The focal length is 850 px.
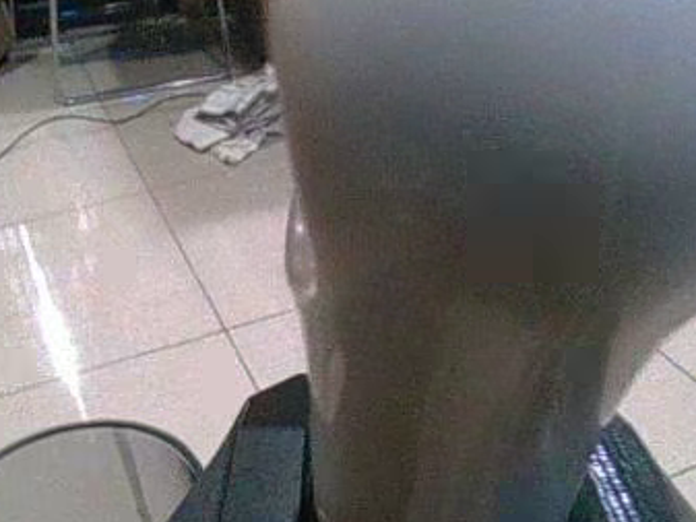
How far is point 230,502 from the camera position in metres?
0.07

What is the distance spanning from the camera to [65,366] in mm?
1206

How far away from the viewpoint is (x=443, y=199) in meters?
0.06

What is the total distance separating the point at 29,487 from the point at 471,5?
2.546 feet

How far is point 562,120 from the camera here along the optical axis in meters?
0.06

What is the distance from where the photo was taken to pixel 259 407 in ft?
0.26

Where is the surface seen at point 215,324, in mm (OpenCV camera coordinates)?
(-201, 99, 1271)

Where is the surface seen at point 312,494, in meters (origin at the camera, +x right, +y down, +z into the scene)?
(-0.003, 0.019, 0.066)

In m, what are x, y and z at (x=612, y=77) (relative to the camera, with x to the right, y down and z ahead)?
(0.018, -0.012, 0.058)

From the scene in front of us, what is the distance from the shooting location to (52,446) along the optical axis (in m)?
0.73

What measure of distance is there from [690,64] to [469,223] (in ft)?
0.06

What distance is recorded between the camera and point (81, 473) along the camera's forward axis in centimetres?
75.6

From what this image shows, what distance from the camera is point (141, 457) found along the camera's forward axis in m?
0.73

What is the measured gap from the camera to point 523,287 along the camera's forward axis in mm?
62

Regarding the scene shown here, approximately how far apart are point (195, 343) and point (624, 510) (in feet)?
3.94

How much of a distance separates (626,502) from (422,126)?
35 mm
